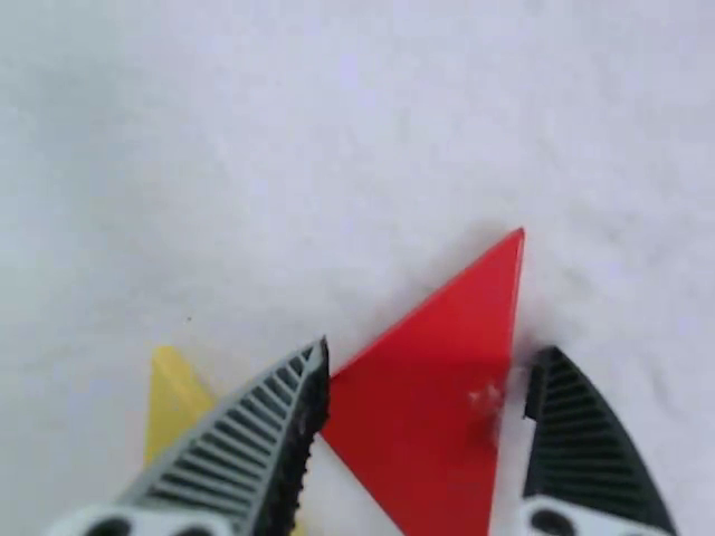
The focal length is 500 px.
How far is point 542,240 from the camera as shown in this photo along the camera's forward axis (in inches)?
4.18

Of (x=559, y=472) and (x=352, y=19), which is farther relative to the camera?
(x=352, y=19)

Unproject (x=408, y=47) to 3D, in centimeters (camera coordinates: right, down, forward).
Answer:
(1.1, -4.6, 10.5)

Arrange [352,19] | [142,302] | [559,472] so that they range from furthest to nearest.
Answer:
[142,302]
[352,19]
[559,472]

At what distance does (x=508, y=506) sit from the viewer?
4.58 inches

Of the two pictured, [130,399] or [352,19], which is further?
[130,399]

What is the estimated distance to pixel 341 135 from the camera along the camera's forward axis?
0.11 metres

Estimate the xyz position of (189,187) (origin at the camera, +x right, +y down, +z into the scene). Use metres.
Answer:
(-0.041, -0.020, 0.123)

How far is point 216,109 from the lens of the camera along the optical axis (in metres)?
0.12

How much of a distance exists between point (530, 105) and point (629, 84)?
18 mm

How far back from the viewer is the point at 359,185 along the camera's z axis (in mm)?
113

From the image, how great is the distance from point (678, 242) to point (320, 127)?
0.08m

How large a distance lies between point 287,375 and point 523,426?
5.3 centimetres

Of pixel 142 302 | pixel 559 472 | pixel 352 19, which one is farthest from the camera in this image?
pixel 142 302

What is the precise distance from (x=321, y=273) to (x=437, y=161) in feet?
0.12

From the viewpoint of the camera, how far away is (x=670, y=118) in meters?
0.10

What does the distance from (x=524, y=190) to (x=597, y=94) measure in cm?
2.2

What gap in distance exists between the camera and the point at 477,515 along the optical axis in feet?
0.39

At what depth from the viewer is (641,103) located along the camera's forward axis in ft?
0.32

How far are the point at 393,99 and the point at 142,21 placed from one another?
6.2 centimetres

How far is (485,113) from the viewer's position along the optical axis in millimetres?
104

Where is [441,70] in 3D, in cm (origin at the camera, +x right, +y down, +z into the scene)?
(1.7, -4.1, 10.4)

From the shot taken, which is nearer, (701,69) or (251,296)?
(701,69)
